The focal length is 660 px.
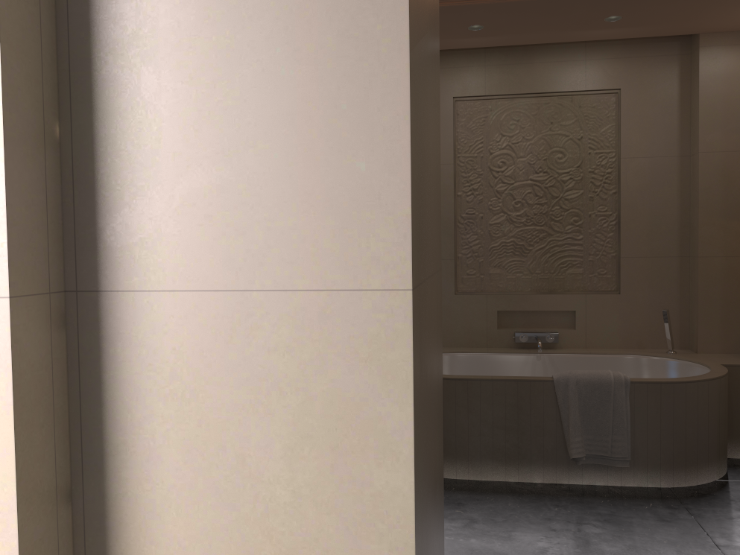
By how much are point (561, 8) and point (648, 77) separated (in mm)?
1009

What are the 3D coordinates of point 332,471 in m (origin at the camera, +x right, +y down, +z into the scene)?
(-0.05, 0.25, 0.86)

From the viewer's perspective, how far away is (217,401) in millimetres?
880

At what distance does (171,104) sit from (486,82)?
3811 mm

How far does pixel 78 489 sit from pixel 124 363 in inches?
7.6

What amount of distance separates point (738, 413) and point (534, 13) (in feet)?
8.24

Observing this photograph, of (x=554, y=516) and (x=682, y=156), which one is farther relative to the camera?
(x=682, y=156)

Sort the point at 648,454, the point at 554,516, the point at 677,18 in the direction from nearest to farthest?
the point at 554,516 < the point at 648,454 < the point at 677,18

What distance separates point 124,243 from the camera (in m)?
0.89

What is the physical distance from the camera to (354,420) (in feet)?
2.80

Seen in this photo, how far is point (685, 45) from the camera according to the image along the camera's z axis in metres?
4.18

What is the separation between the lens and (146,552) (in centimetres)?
91

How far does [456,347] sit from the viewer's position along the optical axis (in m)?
4.49

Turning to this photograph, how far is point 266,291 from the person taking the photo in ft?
2.83

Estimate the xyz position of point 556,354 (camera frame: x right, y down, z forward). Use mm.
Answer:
(1194, 492, 4242)

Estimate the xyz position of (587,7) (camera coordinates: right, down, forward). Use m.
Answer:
(1.17, -1.45, 3.56)

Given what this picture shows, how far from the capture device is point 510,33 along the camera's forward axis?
13.0 ft

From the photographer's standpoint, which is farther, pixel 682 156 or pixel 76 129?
pixel 682 156

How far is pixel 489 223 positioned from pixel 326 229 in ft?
12.2

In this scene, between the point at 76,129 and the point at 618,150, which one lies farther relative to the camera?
the point at 618,150

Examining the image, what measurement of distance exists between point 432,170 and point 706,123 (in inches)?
136

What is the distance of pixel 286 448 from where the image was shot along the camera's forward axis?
0.87m

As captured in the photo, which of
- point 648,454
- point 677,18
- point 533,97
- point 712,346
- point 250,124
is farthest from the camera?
point 533,97
